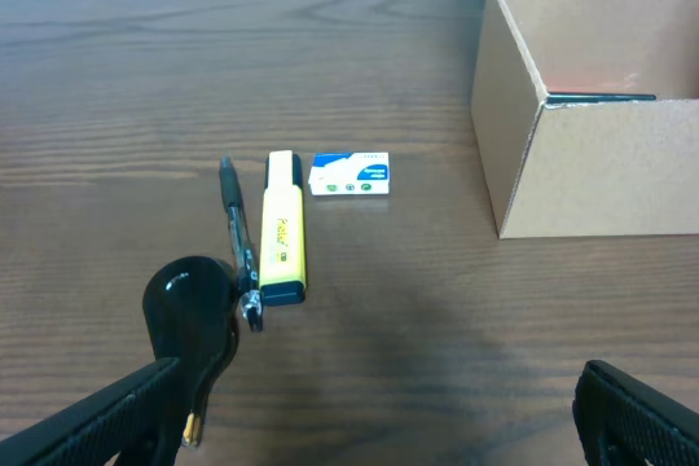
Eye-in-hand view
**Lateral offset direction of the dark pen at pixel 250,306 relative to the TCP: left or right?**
left

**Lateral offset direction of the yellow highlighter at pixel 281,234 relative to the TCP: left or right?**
left

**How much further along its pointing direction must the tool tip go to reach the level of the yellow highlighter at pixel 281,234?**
15.2 cm

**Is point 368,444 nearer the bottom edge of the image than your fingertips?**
yes

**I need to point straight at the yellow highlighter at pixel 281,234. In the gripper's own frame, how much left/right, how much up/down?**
left by 5.7 cm, then down by 3.8 cm

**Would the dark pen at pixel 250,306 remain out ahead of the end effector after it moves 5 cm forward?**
yes

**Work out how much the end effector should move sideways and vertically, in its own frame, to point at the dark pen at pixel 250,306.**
left by 6.8 cm, then down by 6.2 cm

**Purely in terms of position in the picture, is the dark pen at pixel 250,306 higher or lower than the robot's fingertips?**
higher

